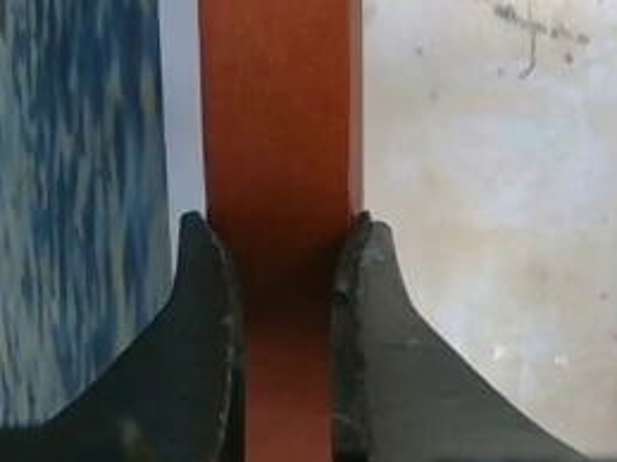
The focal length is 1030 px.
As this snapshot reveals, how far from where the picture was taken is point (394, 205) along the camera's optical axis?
195 mm

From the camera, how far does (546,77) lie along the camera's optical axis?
184mm

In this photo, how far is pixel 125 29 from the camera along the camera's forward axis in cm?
18.5

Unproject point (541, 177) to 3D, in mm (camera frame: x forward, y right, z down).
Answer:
(191, 43, -10)

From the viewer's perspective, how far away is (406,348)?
10.2 cm

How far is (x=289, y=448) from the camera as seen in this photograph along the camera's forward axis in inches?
6.23

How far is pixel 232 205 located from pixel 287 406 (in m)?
0.03

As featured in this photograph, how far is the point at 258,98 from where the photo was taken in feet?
0.45

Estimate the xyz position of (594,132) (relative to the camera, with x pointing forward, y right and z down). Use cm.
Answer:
(18.7, 5.2, -1.8)

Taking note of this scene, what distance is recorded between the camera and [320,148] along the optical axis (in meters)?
0.14

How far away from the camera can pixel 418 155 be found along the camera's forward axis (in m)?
0.19

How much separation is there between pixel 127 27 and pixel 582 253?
95 mm

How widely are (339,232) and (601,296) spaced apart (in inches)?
3.01

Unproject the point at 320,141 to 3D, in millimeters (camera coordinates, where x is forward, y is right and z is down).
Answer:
(139, 2, -12)

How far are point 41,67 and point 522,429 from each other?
136 millimetres

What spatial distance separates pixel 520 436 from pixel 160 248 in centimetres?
13.2

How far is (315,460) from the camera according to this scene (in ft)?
0.52

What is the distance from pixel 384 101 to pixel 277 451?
0.07 meters
